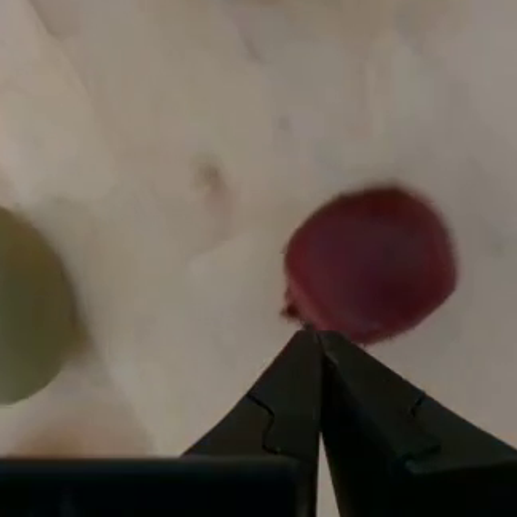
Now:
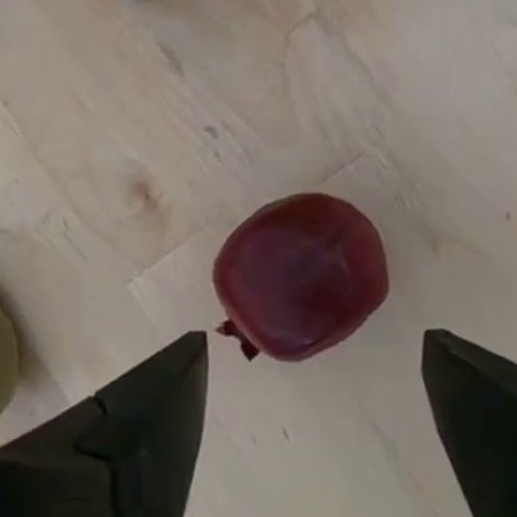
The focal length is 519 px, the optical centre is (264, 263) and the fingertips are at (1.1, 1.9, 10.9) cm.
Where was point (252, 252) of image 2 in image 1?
[329, 236]
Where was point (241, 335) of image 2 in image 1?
[308, 319]
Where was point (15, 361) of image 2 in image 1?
[69, 329]
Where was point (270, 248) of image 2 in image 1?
[347, 232]
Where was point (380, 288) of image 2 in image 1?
[449, 279]
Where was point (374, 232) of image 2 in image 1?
[443, 228]
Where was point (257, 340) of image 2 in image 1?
[328, 323]
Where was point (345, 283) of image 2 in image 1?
[419, 271]
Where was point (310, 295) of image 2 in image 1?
[381, 283]
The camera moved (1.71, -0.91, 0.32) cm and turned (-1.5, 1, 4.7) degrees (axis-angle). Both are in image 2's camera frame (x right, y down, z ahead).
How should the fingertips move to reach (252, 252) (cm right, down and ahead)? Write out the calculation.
Same point in image 1: (329, 236)
Lens distortion: small
Without the rotation = (329, 236) rotated by (1.5, -1, -4.7) degrees = (317, 218)
Parallax in x = 317 - 252 = 65 px
Pixels from centre = 317 - 264 = 53 px
Depth = (focal length * move right - pixels from centre * move ahead) / parallax = (519 * 1.71 - 53 * 0.32) / 65 = (887.49 - 16.96) / 65 = 870.53 / 65 = 13.4 cm
Right of the camera = (x - centre x) * depth / focal length = (252 - 264) * 13.4 / 519 = -0.3 cm
Down from the camera = (y - centre y) * depth / focal length = (252 - 263) * 13.4 / 519 = -0.3 cm
From the fingertips = (right, down, depth) - fingertips = (-0.3, -0.3, 13.4) - (1.1, 1.9, 10.9) = (-1.4, -2.2, 2.5) cm
Between the fingers? no
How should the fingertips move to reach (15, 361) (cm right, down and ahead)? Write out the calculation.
Same point in image 1: (69, 329)
Lens distortion: small
Without the rotation = (69, 329) rotated by (1.5, -1, -4.7) degrees = (65, 332)
Parallax in x = 65 - 15 = 50 px
Pixels from centre = 65 - 264 = -199 px
Depth = (focal length * move right - pixels from centre * move ahead) / parallax = (519 * 1.71 - (-199) * 0.32) / 50 = (887.49 - (-63.68)) / 50 = 951.17 / 50 = 19.0 cm
Right of the camera = (x - centre x) * depth / focal length = (15 - 264) * 19.0 / 519 = -9.1 cm
Down from the camera = (y - centre y) * depth / focal length = (361 - 263) * 19.0 / 519 = 3.6 cm
From the fingertips = (right, down, depth) - fingertips = (-9.1, 3.6, 19.0) - (1.1, 1.9, 10.9) = (-10.2, 1.7, 8.1) cm
Between the fingers? no
